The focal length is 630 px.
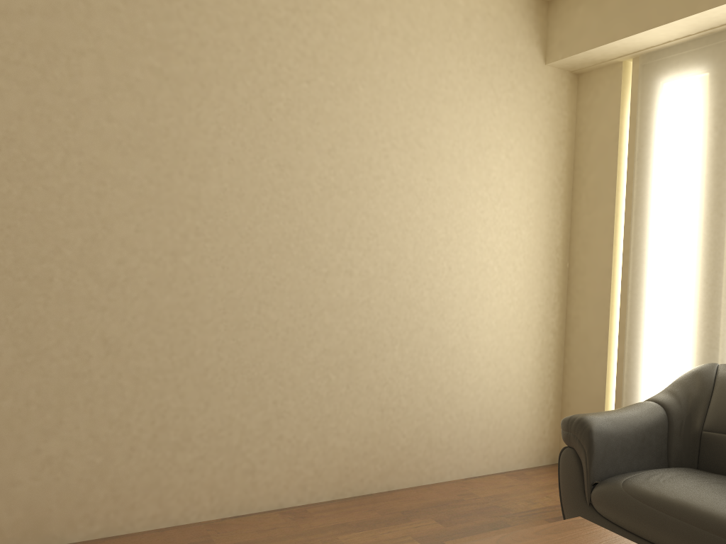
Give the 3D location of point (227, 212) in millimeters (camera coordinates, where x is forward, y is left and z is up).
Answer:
(3040, 653, 286)

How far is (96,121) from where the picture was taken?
2.74 m

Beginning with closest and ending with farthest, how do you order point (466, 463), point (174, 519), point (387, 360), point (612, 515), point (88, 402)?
1. point (612, 515)
2. point (88, 402)
3. point (174, 519)
4. point (387, 360)
5. point (466, 463)

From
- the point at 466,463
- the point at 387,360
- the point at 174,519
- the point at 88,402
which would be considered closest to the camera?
the point at 88,402

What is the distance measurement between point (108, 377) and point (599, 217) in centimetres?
300

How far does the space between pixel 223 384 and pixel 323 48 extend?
1781 millimetres

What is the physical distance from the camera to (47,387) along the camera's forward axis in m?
2.68

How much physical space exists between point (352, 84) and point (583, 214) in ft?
5.85

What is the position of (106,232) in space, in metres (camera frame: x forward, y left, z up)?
(2.78, 1.13, 0.17)

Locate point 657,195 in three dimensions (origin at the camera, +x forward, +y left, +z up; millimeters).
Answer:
(3608, -1690, 437)

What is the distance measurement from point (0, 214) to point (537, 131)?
3.05 m

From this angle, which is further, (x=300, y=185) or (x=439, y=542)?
(x=300, y=185)

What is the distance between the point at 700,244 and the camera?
3.38 m

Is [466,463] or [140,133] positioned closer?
[140,133]

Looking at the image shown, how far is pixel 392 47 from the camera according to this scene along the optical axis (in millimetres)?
3461

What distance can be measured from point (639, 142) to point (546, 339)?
135 cm

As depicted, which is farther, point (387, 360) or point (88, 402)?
point (387, 360)

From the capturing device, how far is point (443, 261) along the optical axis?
145 inches

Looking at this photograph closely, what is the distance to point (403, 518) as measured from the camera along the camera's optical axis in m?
3.18

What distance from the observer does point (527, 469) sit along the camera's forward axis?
4038 mm

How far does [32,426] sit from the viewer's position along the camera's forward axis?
2661mm

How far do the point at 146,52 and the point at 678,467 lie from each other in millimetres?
3016

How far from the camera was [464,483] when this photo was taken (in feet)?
12.3
